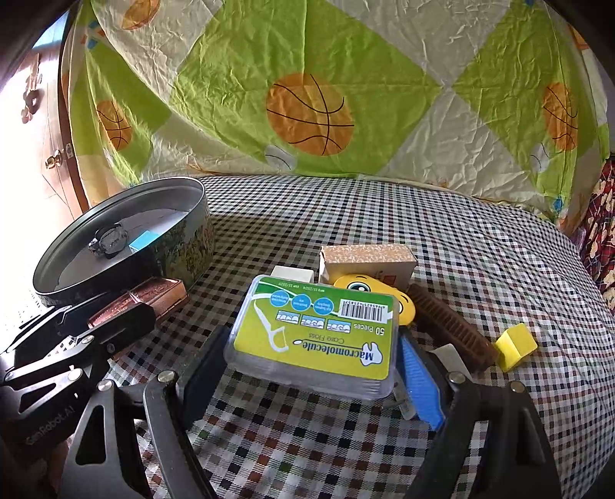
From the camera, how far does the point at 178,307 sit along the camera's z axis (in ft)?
0.457

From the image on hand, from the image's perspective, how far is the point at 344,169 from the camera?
41.8 centimetres

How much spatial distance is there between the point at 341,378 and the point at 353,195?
0.326 meters

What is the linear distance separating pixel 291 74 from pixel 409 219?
0.309 meters

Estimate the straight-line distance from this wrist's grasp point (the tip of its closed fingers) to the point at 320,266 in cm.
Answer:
6.4

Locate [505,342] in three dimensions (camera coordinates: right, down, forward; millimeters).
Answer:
(153, 61, 130)

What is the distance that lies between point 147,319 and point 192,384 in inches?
2.57

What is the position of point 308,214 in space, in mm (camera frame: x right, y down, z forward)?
(-3, -69, 324)

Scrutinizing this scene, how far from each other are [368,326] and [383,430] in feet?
0.244

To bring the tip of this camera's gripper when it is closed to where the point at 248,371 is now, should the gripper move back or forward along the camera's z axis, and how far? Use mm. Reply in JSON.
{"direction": "back", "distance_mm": 35}

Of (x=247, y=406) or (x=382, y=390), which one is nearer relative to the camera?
(x=382, y=390)

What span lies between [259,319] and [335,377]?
1.71 inches

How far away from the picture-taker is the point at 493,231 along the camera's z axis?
0.944 feet

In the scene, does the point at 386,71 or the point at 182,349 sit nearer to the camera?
the point at 182,349

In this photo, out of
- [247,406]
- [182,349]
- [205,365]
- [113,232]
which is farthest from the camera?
[113,232]

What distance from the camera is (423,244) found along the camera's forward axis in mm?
259

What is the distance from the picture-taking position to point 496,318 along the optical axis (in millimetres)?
169

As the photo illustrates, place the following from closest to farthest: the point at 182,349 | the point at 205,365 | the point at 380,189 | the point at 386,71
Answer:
the point at 205,365, the point at 182,349, the point at 386,71, the point at 380,189

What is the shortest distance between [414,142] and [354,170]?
0.127m

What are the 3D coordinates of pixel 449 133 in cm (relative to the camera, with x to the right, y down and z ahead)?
(24.6, -23.2, 31.7)

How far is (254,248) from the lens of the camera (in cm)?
25.9

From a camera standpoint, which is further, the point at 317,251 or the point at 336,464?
the point at 317,251

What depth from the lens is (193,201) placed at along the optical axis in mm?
307

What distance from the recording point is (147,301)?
0.122 meters

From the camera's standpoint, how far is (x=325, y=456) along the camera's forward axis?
0.101m

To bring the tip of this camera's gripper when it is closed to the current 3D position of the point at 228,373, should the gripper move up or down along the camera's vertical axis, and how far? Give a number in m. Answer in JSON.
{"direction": "down", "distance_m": 0.039}

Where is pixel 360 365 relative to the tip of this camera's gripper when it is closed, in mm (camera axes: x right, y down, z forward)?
(20, 6, -38)
